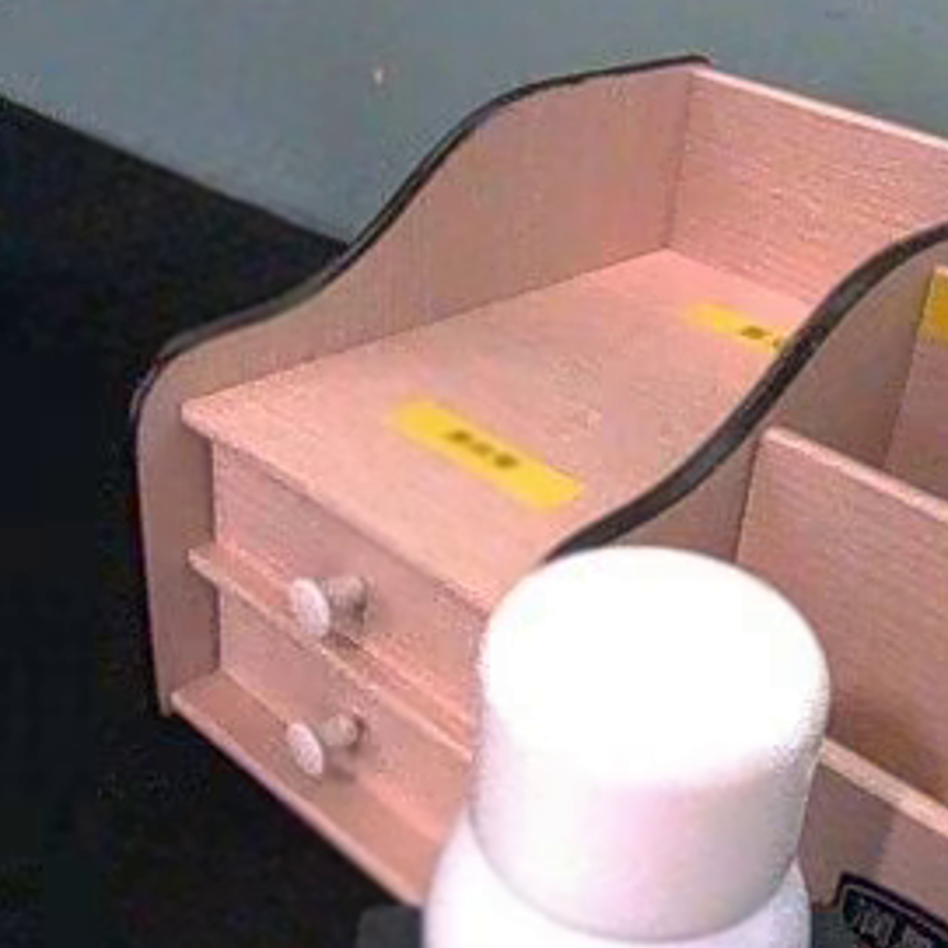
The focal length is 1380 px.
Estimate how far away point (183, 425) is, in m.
0.30
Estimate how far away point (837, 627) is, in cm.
27.1
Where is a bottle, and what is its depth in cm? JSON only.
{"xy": [620, 907], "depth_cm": 12.3}
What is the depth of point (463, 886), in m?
0.14
